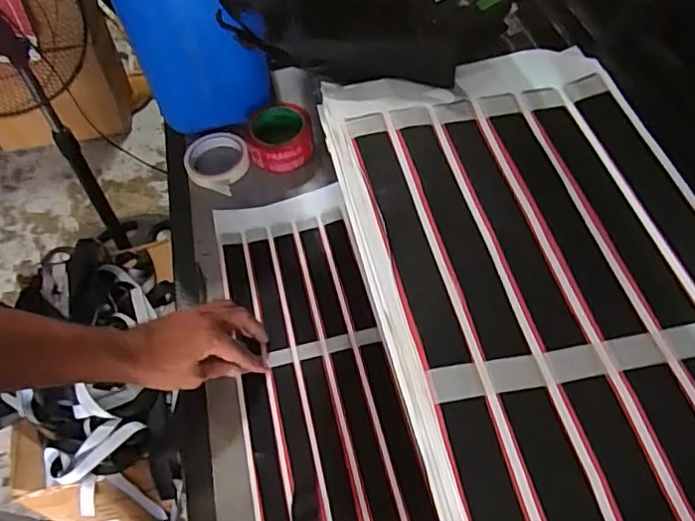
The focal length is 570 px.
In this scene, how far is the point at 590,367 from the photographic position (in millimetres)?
318

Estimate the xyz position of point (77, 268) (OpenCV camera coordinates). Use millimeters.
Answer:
(-603, 19, 1247)

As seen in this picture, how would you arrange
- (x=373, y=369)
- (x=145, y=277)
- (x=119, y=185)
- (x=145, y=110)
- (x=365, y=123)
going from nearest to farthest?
(x=365, y=123) → (x=373, y=369) → (x=145, y=277) → (x=119, y=185) → (x=145, y=110)

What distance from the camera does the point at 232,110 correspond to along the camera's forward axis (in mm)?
885

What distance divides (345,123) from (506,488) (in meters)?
0.38

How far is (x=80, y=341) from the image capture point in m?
0.50

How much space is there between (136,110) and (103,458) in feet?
5.53

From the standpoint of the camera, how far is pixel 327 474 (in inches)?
23.25

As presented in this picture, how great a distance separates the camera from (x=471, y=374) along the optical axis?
1.012 feet

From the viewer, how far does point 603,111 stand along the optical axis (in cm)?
44.6

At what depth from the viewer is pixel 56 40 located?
111.9 cm

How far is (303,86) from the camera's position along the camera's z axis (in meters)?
0.96

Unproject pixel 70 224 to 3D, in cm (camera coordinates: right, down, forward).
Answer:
(-96.7, -12.6, 194.7)

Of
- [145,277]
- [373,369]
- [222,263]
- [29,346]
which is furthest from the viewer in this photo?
[145,277]

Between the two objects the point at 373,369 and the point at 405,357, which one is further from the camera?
the point at 373,369

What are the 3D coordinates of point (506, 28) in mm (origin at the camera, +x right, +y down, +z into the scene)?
(140, -205, 507)

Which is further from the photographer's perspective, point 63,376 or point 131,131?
point 131,131

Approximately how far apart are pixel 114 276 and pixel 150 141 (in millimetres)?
1074

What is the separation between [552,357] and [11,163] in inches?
97.31

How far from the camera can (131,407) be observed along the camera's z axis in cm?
101.0

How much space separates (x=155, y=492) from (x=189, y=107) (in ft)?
2.47

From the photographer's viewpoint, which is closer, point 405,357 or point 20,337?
point 405,357

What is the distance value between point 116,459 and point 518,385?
0.88 metres
